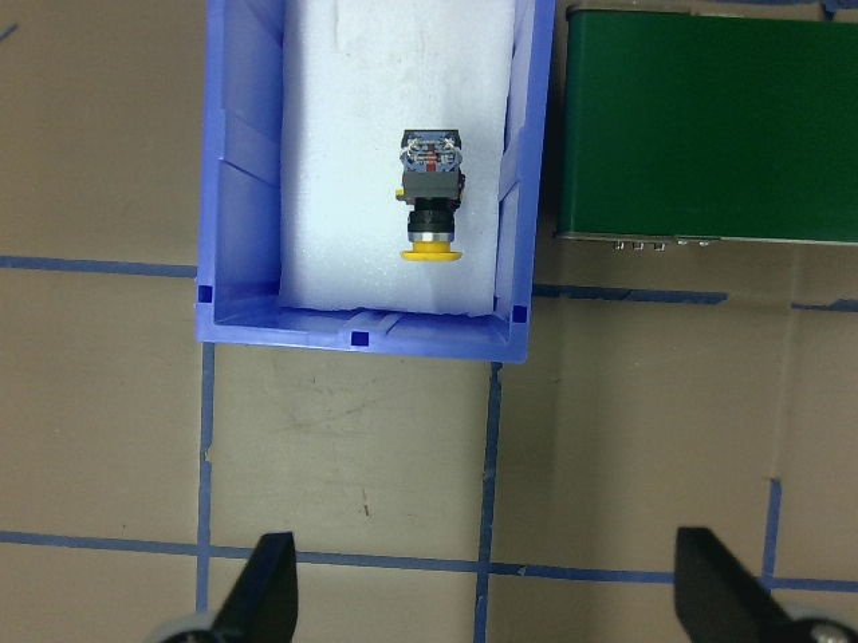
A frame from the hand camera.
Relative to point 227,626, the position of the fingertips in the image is higher.
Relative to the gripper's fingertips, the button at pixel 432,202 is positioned 0.6 in left, 4.1 in up and 8.8 in forward.
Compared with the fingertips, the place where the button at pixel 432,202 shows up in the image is higher.
